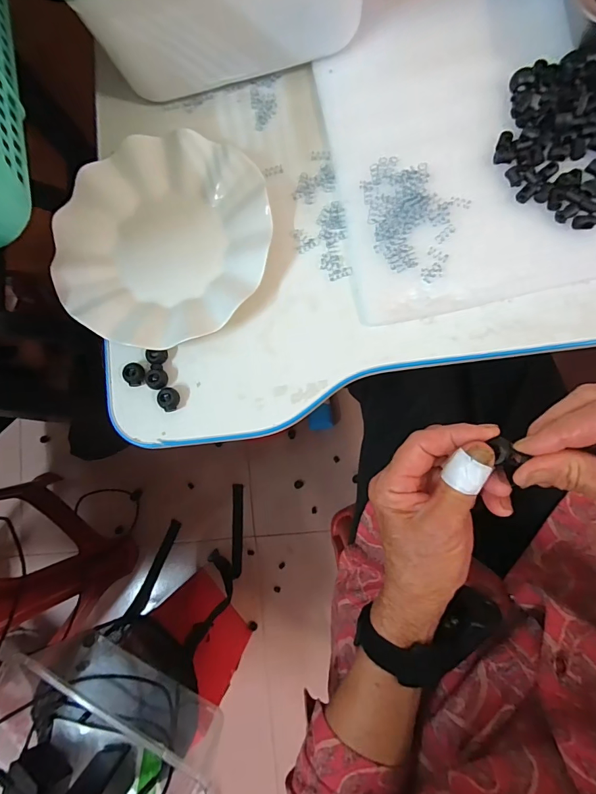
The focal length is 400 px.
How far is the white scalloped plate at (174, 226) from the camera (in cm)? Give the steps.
Endpoints: (51, 230), (273, 230)
Actual size ≈ 18.8 cm
Size in the image = 273 - 51 = 222 px
Distance = focal length × actual size / size in the image = 400 × 18.8 / 222 = 33.9 cm
